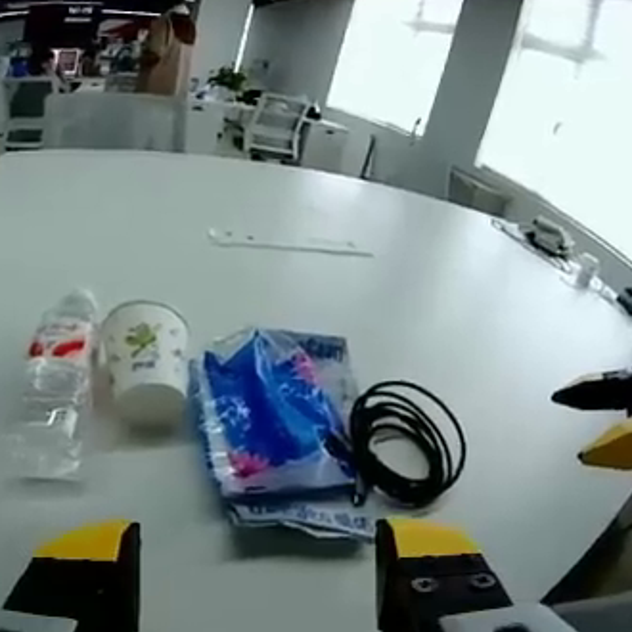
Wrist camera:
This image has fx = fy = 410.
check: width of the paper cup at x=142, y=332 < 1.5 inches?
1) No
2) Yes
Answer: 1) No
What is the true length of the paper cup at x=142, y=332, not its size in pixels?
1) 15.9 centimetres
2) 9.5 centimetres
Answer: 2) 9.5 centimetres
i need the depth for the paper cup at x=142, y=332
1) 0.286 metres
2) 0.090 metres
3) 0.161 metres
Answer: 1) 0.286 metres
